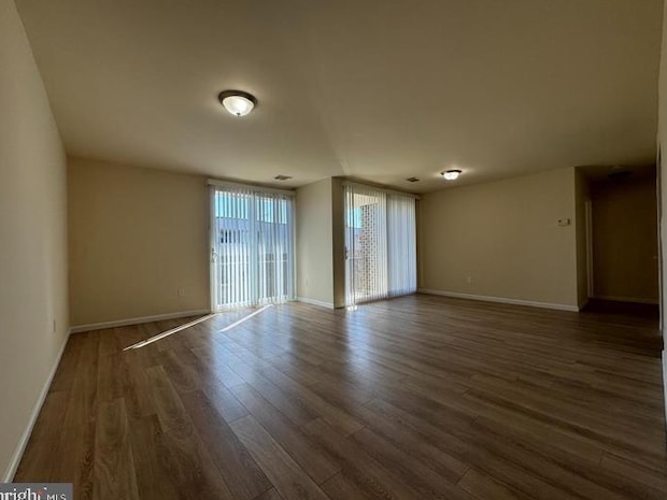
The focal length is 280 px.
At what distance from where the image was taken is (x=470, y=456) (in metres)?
1.47

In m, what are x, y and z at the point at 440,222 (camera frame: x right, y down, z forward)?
(2.50, -0.65, 6.67)

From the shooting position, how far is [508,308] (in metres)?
5.04

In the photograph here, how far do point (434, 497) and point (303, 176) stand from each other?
4.68 metres

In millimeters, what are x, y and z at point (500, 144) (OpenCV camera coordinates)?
(2174, -1371, 3717)

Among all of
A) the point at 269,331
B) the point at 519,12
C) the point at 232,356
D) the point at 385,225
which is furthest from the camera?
the point at 385,225

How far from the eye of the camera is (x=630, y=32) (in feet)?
5.94

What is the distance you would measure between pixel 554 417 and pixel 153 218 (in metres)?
5.22

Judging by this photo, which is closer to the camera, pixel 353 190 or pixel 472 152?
pixel 472 152

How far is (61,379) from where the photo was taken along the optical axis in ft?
7.89

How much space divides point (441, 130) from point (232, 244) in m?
3.81

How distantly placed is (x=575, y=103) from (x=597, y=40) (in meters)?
0.97

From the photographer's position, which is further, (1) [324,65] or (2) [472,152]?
(2) [472,152]

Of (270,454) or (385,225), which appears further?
(385,225)

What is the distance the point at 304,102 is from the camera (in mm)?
2588

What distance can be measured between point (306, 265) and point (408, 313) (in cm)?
225

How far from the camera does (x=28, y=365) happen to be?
1.77m

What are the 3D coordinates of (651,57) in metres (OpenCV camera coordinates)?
(2.25, -1.36, 2.04)

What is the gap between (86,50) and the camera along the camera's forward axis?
1.90m

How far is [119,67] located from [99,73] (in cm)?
22

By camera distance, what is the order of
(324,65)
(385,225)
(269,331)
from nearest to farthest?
1. (324,65)
2. (269,331)
3. (385,225)

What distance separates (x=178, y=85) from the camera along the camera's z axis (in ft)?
7.52

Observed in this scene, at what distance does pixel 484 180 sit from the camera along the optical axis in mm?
5631
